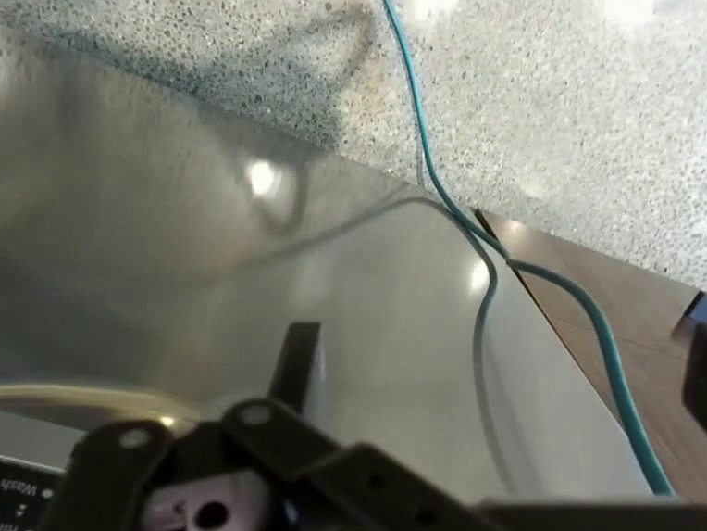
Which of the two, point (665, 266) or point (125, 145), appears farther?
point (665, 266)

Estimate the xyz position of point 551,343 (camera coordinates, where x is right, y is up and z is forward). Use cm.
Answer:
(16.3, -6.4, 55.2)

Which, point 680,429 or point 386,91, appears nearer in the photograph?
point 680,429

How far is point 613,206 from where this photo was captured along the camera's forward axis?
985 mm

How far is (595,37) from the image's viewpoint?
2.916ft

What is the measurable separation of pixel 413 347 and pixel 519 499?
0.452 ft

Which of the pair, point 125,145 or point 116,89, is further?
point 116,89

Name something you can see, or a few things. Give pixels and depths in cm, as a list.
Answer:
- brushed stainless-steel dishwasher (130, 244): 42.9 cm

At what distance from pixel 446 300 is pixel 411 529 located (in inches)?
18.71

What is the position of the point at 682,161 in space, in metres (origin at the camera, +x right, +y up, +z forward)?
(0.472, 0.149, 0.965)

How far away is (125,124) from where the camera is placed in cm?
65.9

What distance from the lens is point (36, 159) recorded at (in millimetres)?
496

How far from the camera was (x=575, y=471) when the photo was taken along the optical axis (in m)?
0.378

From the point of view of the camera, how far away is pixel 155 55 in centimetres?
87.5

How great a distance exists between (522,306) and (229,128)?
407mm

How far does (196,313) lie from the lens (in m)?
0.382

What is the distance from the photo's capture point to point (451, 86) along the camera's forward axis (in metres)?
0.906

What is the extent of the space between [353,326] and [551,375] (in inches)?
6.19
